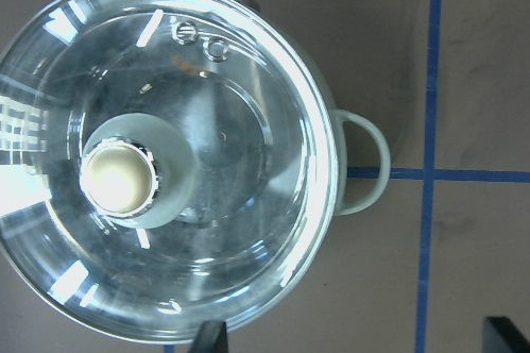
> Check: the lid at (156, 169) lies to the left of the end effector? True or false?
true
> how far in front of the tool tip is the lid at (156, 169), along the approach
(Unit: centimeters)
11.2 centimeters
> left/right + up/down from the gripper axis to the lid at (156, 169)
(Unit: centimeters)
9.9 centimeters to the left / 4.0 centimeters up
